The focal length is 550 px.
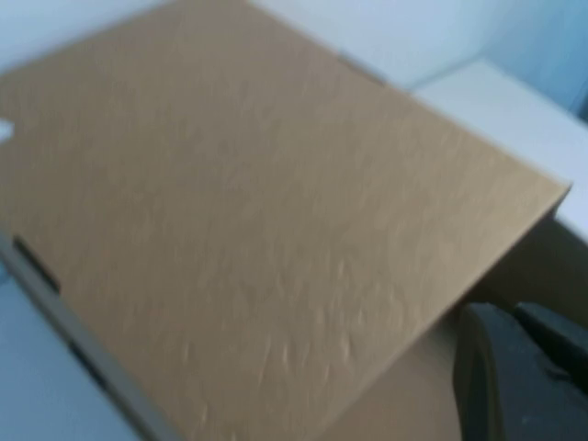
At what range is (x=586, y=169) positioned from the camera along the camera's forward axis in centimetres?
55.1

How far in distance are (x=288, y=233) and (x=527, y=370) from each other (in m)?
0.228

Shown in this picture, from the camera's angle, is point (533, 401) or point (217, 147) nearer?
point (533, 401)

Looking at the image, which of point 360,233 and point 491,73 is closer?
point 360,233

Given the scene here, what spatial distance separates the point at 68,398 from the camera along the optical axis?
1.198 feet

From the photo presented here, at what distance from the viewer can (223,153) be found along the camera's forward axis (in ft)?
1.132

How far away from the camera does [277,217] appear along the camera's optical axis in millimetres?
318

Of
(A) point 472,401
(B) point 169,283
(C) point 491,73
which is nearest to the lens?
(A) point 472,401

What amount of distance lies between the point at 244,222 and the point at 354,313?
81 mm

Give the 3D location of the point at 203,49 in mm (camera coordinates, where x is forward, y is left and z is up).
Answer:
(405, 61, 130)

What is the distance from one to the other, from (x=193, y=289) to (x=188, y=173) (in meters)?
0.081

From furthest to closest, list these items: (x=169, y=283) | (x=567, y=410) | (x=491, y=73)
(x=491, y=73) → (x=169, y=283) → (x=567, y=410)

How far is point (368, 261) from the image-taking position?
302 mm

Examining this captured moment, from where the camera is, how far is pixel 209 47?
1.332ft

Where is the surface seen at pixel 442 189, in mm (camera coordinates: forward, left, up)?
(336, -93, 23)

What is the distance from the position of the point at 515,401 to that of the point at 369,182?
0.872ft

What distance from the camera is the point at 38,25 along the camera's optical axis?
0.380 metres

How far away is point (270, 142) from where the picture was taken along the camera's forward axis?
35.3 centimetres

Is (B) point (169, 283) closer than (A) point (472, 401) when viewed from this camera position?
No

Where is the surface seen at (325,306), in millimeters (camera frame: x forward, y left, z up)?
(284, -19, -40)

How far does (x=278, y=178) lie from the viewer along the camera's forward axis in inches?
13.20

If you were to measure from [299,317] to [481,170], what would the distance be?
0.508 ft

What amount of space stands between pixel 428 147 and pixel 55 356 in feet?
0.935
